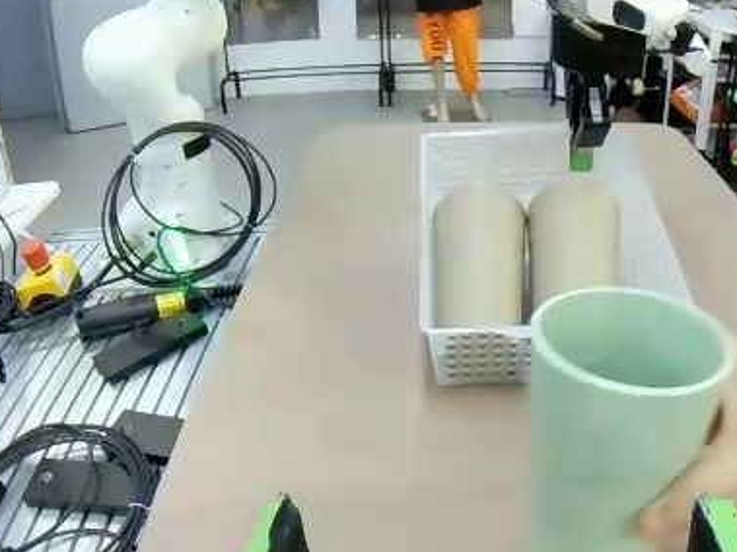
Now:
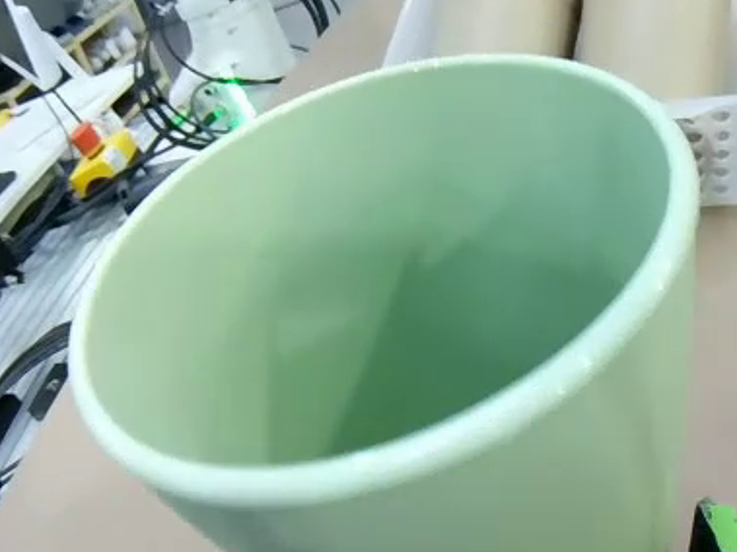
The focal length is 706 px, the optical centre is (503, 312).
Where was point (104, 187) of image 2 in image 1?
[54, 304]
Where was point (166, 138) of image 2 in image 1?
[116, 268]
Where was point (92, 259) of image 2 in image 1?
[47, 369]
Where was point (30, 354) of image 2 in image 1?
[19, 446]
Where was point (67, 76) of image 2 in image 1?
out of view
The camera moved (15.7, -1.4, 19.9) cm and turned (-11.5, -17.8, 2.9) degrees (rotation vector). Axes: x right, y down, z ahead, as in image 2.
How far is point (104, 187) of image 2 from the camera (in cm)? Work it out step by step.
In image 1: (54, 304)
Lens distortion: too large to triangulate
Depth ≈ 78.9 cm
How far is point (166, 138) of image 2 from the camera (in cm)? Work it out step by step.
In image 1: (116, 268)
Lens distortion: too large to triangulate
Depth ≈ 75.8 cm
